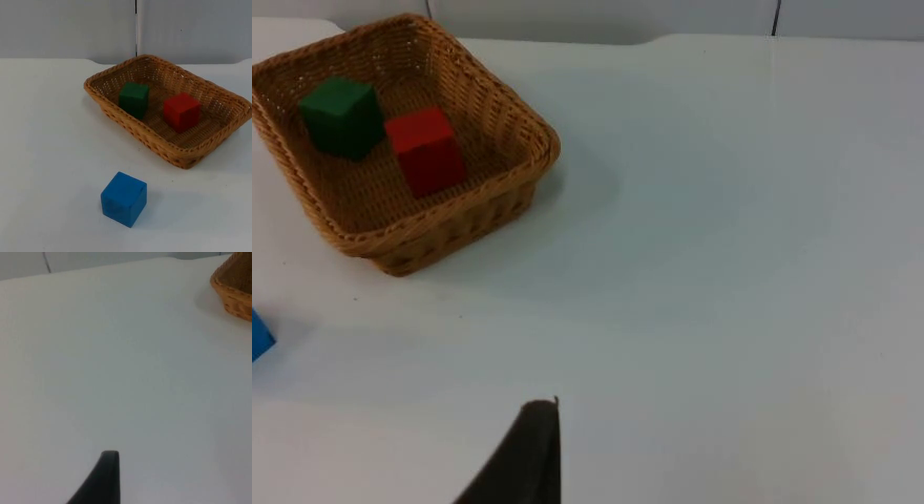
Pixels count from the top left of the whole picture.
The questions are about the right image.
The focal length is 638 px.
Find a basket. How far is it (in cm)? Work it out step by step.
Pixel: (450, 226)
Opposite edges: (292, 192), (499, 79)
Apparent size = √((499 - 292)² + (192 - 79)²) = 236 px
Real size ≈ 19.7 cm
Depth = focal length × real size / apparent size = 638 × 19.7 / 236 = 53.3 cm
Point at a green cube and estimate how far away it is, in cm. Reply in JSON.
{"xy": [340, 116], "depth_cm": 55.2}
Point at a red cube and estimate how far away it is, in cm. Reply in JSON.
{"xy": [426, 149], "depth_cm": 52.3}
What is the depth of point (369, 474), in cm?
40.7
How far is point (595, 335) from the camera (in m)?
0.467
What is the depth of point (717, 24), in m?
0.712
